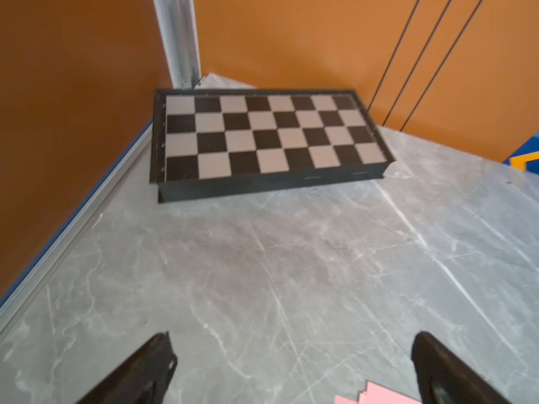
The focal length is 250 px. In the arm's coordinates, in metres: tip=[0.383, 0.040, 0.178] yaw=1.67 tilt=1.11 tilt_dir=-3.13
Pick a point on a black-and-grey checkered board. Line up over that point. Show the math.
Black-and-grey checkered board: at (264, 137)
Where the gripper would land: (261, 378)
Error right in the picture ≈ -0.019 m
Error up in the picture ≈ 0.248 m
Picture right, in the arm's axes = (cos(yaw), sin(yaw)) = (cos(1.67), sin(1.67)) = (-0.099, 0.995)
Picture up, in the arm's axes = (-sin(yaw), cos(yaw)) = (-0.995, -0.099)
Move = error right * picture right + error up * picture up = -0.019 * (-0.099, 0.995) + 0.248 * (-0.995, -0.099) = (-0.245, -0.043) m
Target = tip + move = (0.383, 0.040) + (-0.245, -0.043) = (0.138, -0.003) m
Distance to move = sqrt((-0.245)^2 + (-0.043)^2) = 0.249 m
Lined up before moving (within 0.02 m)? 0.249 >= 0.02, so no
